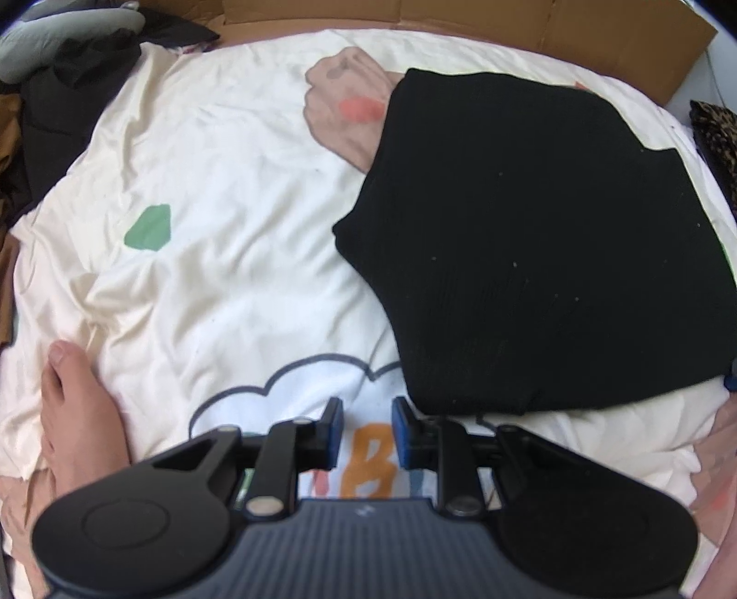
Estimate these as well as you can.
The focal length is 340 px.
Query: Which one is farther, camera-wise: the spot at 447,490 or the spot at 270,40?
Result: spot at 270,40
Query: Find the distance between the spot at 207,200 and the camera. [mm] Number only.
Result: 228
Query: camera to the spot at 280,482 distance pls
[mm] Number only.
Result: 64
Query: Of the spot at 174,473 and the spot at 457,365, which has the smaller depth?
Result: spot at 174,473
Query: Please verify whether the lens is less than 100 millimetres from the spot at 140,185.
Result: No.
